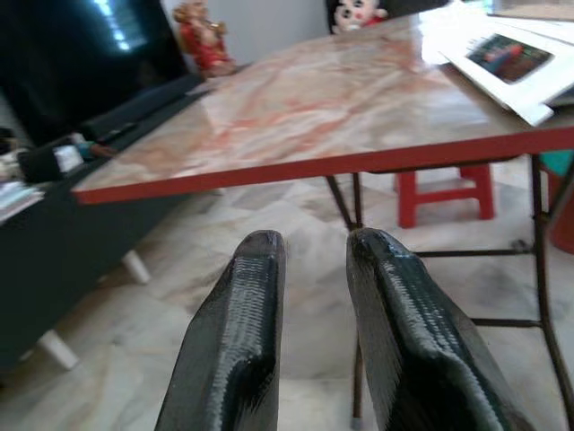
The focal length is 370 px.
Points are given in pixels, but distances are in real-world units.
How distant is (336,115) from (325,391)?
74.4cm

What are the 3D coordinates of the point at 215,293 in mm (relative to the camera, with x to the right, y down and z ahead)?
(-14, 15, 69)

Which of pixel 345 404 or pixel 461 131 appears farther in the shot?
pixel 345 404

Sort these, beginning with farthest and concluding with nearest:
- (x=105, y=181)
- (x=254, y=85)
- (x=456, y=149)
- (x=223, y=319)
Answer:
(x=254, y=85) > (x=105, y=181) > (x=456, y=149) > (x=223, y=319)

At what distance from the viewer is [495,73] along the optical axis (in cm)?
33.5

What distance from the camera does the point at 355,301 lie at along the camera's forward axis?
0.318 ft

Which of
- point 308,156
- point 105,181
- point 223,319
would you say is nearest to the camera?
point 223,319

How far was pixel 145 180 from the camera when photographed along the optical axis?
1.354 feet

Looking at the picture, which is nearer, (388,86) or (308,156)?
(308,156)

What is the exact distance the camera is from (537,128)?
26.5 cm

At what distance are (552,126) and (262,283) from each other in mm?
286

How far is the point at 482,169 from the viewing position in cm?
126.9

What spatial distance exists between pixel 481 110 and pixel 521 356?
0.779 m

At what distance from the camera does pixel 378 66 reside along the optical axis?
1.834ft

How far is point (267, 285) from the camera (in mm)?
67

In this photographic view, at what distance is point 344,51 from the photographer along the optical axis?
757 millimetres

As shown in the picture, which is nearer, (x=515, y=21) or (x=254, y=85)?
(x=515, y=21)

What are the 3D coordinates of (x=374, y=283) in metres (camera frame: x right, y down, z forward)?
(0.017, 0.014, 0.074)

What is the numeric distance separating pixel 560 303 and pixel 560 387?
0.308 metres

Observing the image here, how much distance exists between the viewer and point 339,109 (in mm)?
432

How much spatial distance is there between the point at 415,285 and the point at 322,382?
964 millimetres

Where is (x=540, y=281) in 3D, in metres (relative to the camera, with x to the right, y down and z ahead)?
(0.539, 0.145, 0.778)

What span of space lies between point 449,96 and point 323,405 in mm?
779
